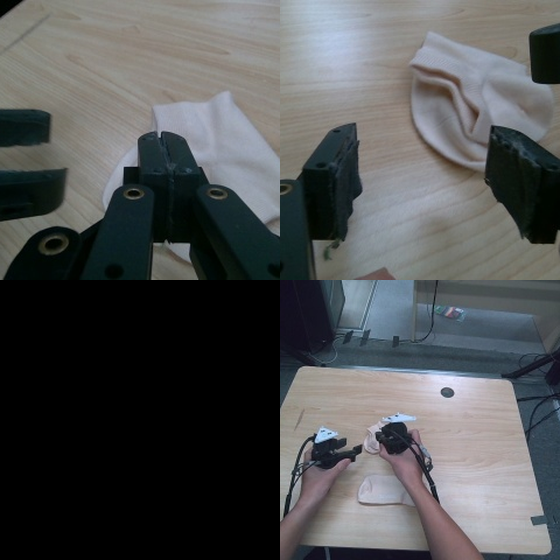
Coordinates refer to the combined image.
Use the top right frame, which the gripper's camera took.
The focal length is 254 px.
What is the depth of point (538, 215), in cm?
7.2
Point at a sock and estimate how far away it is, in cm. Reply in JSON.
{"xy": [477, 108], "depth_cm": 13.6}
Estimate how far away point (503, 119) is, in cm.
14.7
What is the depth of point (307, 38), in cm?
17.5
